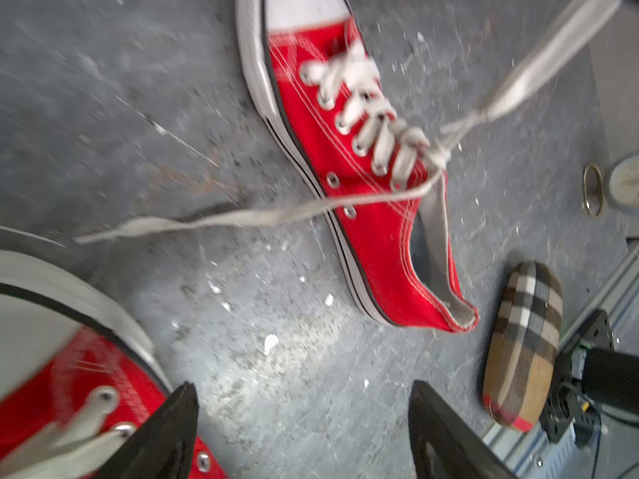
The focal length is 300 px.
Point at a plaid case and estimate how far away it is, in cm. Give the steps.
Location: (524, 341)
Edges: (507, 426), (541, 263)
Span in pixels = sqrt((541 - 507)^2 + (426 - 263)^2) = 167 px
True span ≈ 15.4 cm
Distance from the camera = focal length * true span / span in pixels = 300 * 15.4 / 167 = 27.7 cm
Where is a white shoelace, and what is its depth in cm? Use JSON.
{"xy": [65, 453], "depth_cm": 10.6}
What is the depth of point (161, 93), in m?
0.174
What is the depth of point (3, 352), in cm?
11.1
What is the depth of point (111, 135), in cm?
16.2
